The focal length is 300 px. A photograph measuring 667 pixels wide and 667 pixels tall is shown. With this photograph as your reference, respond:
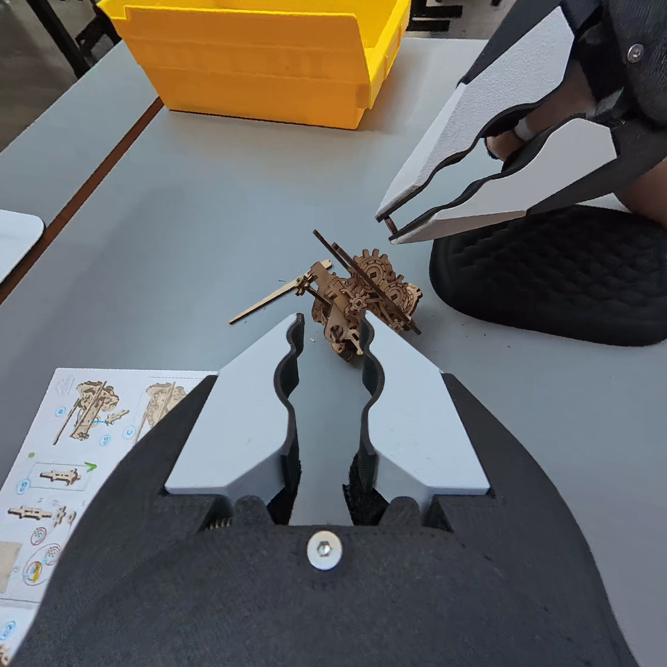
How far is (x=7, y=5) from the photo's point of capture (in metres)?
2.878

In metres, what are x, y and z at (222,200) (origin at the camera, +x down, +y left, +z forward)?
(-0.141, 0.120, 0.325)

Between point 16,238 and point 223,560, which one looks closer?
point 223,560

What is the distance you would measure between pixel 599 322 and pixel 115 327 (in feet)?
1.257

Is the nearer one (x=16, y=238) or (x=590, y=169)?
(x=590, y=169)

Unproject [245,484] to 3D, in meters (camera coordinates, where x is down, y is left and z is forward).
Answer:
(0.033, 0.019, 0.064)

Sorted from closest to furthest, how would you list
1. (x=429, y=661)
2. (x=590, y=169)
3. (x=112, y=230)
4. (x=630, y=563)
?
(x=429, y=661) → (x=590, y=169) → (x=630, y=563) → (x=112, y=230)

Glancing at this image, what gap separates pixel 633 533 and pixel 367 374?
20.2 cm

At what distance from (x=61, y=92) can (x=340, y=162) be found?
2856 millimetres

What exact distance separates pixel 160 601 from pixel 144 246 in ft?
1.090

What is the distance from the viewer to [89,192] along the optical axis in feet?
1.144

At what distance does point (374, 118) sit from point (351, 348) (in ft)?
1.024

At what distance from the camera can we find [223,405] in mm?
83

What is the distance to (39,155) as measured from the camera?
0.388 meters

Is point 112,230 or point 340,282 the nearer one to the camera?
point 340,282

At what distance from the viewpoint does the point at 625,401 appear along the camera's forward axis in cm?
20.4

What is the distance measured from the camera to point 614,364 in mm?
216

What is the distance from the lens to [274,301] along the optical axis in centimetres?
26.3

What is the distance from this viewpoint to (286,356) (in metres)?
0.103

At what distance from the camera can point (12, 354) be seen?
0.847 ft

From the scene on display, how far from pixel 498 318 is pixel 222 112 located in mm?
412

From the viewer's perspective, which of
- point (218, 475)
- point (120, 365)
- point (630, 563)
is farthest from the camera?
point (120, 365)

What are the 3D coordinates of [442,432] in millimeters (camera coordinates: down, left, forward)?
(25, -27, 75)
